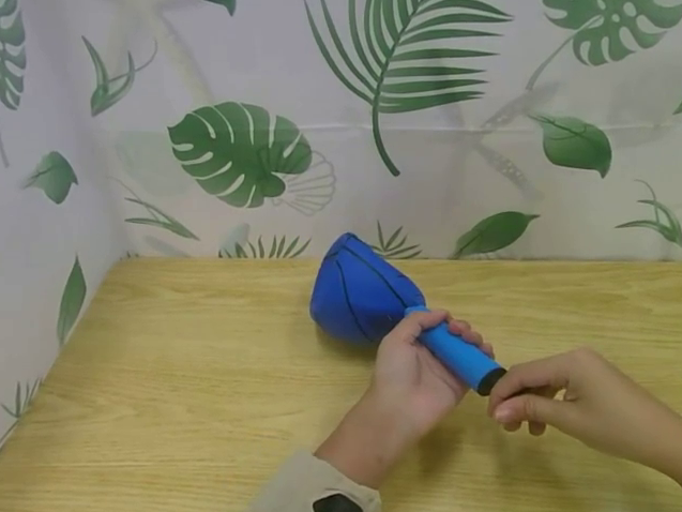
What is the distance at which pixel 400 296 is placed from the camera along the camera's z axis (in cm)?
52.5

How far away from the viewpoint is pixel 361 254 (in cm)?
54.3

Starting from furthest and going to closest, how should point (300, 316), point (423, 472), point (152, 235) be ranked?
point (152, 235) > point (300, 316) > point (423, 472)

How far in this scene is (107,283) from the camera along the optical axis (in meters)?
0.707

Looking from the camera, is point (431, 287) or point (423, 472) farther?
point (431, 287)

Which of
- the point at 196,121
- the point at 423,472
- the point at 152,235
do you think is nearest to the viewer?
the point at 423,472

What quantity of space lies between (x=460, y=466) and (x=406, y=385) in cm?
13.1

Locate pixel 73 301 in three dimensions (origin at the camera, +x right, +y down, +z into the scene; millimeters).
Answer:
(-290, 53, 630)

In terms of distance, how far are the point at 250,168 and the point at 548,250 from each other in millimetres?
369

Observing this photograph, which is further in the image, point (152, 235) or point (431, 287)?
point (152, 235)

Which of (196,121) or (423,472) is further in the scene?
(196,121)

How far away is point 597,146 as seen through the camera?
0.541 meters

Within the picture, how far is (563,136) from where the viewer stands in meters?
0.531

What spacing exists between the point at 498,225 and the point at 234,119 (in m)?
0.320

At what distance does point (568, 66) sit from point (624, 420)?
0.336 metres

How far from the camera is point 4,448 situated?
0.554 meters

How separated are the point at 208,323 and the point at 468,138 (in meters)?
0.365

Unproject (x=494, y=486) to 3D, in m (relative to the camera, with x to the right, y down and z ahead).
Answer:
(0.131, 0.217, 0.479)

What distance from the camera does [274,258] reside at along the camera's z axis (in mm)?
713

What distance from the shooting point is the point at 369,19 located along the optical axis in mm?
474

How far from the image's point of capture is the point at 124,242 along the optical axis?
0.721 m

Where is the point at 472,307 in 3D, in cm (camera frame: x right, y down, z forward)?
(14.6, 6.3, 60.9)

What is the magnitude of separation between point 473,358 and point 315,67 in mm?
323
